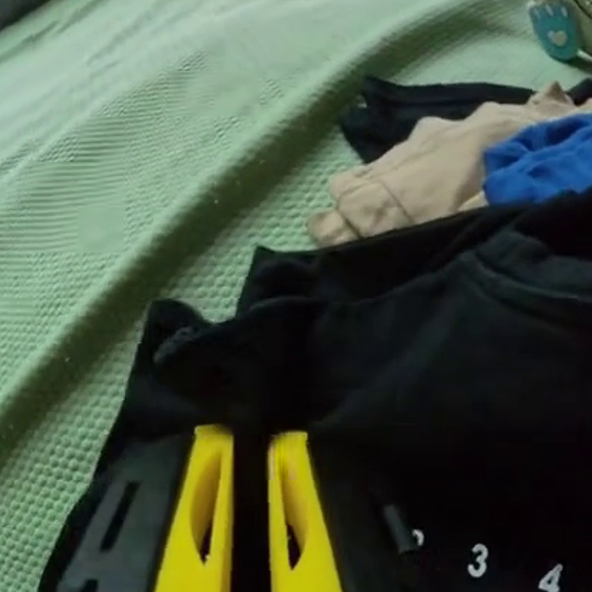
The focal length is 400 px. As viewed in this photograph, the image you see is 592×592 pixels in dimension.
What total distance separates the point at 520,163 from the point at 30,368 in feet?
0.887

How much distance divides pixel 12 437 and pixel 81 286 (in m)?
0.106

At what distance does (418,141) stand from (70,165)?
26.5 cm

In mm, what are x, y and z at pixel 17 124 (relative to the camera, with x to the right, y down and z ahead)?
(-297, -222, 384)

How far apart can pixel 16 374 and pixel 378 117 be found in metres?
0.266

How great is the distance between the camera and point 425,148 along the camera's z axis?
199 mm

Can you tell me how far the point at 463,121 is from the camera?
206 mm

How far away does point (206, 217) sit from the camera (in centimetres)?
23.0

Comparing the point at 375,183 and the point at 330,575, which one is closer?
the point at 330,575

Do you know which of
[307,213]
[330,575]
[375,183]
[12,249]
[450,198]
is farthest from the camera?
[12,249]

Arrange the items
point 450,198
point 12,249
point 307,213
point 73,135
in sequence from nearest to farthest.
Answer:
point 450,198 < point 307,213 < point 12,249 < point 73,135

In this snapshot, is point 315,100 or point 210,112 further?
point 210,112

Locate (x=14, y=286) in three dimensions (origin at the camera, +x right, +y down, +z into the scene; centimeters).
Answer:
(-20.4, -2.3, 25.6)

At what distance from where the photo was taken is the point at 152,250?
219mm

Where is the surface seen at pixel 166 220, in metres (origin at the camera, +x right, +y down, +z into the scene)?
(-0.071, -0.046, 0.224)

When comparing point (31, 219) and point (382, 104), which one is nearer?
point (382, 104)

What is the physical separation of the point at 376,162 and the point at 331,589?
202 millimetres

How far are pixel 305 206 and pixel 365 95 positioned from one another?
95 mm

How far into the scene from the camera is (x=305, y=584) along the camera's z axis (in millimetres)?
59

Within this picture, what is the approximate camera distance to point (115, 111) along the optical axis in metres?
0.330

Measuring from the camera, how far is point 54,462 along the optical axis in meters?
0.180

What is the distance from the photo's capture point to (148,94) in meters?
0.334

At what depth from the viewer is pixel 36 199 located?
293 millimetres
